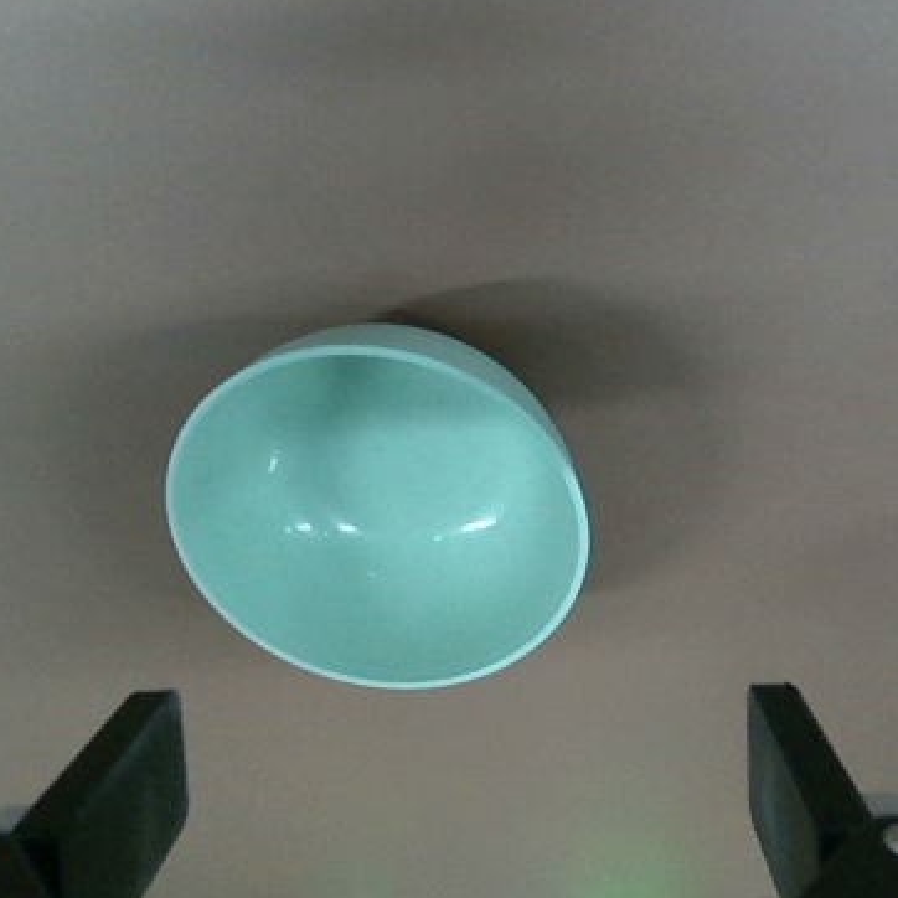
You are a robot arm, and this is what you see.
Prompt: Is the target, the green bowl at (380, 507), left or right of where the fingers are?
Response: Looks like left.

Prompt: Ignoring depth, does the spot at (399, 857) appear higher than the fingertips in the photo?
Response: No.

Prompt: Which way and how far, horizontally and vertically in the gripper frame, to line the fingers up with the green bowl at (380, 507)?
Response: Move the gripper 43 mm left and 21 mm down.

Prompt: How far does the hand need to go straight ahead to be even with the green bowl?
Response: 190 mm or so.

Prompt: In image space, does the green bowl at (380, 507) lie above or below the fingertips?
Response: In the camera image, the green bowl at (380, 507) is above the fingertips.

